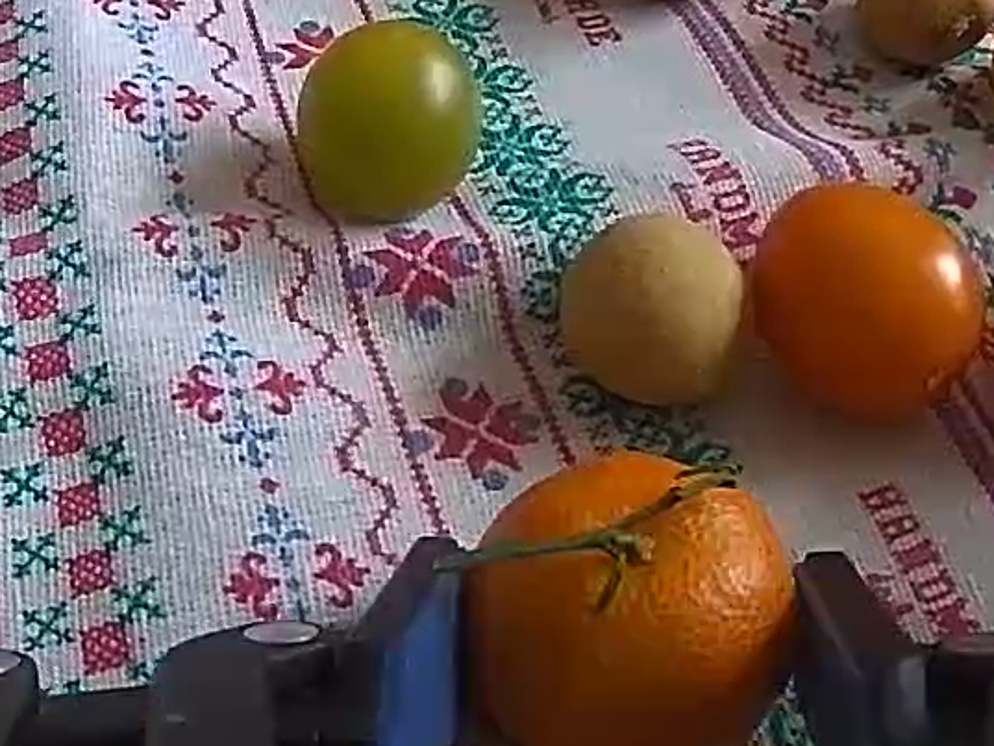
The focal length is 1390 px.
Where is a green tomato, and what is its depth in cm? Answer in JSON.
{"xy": [387, 100], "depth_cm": 19.7}
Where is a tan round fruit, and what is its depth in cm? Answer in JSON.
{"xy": [654, 291], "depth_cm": 18.5}
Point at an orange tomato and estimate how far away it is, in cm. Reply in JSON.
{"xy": [870, 300], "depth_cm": 18.4}
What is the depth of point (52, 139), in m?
0.203
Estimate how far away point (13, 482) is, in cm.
17.0
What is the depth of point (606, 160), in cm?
22.1
